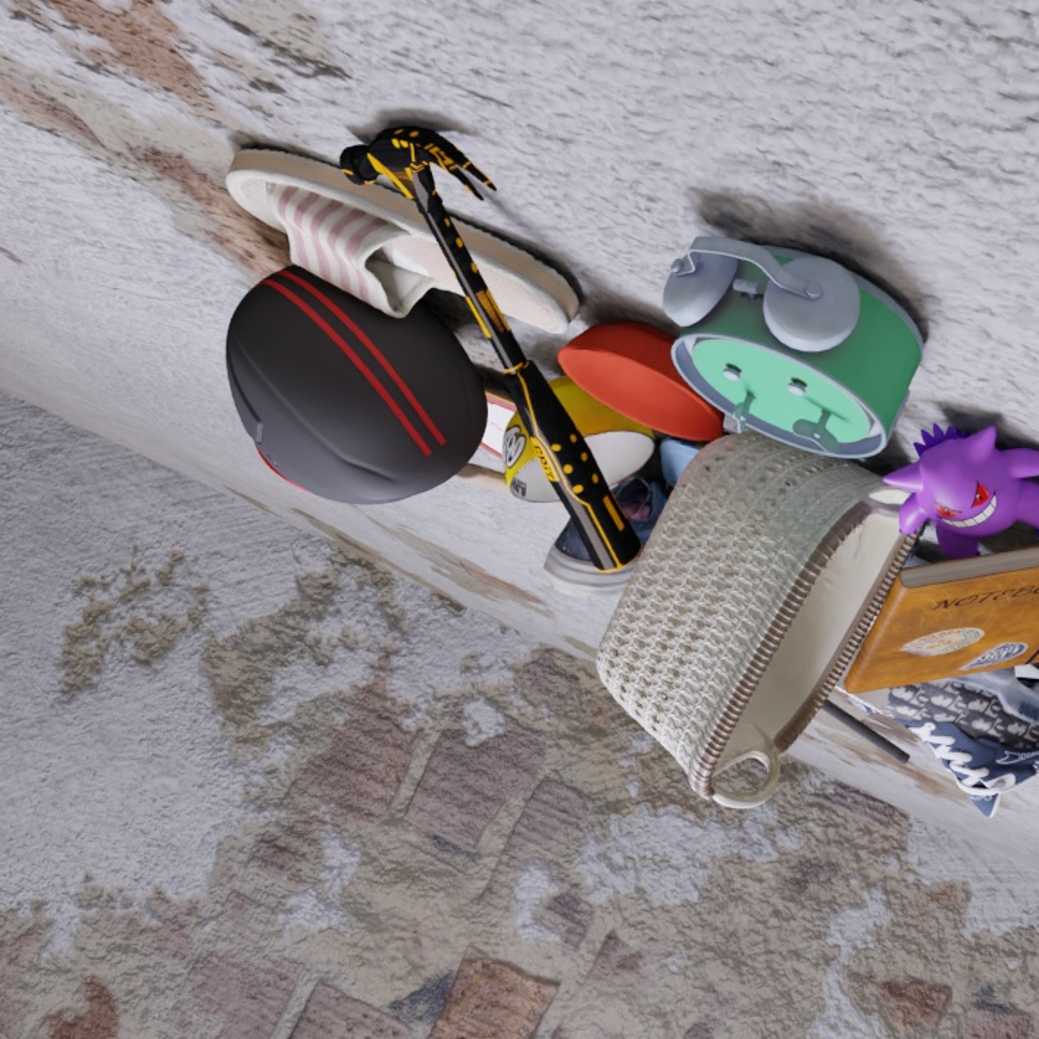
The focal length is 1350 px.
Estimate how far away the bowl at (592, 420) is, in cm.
102.6
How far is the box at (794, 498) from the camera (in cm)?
101.4
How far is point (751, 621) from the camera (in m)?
0.848
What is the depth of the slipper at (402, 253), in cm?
89.5
